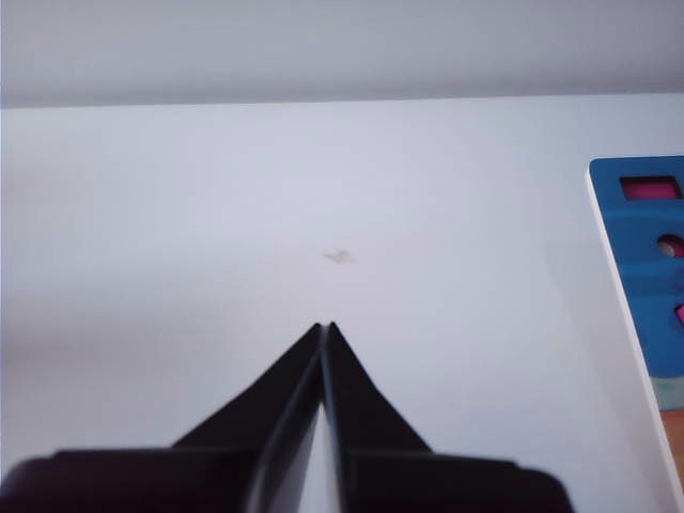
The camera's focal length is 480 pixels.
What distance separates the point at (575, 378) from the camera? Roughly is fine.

11 in

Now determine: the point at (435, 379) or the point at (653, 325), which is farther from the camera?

the point at (435, 379)

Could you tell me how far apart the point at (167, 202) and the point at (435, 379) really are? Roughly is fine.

10 in

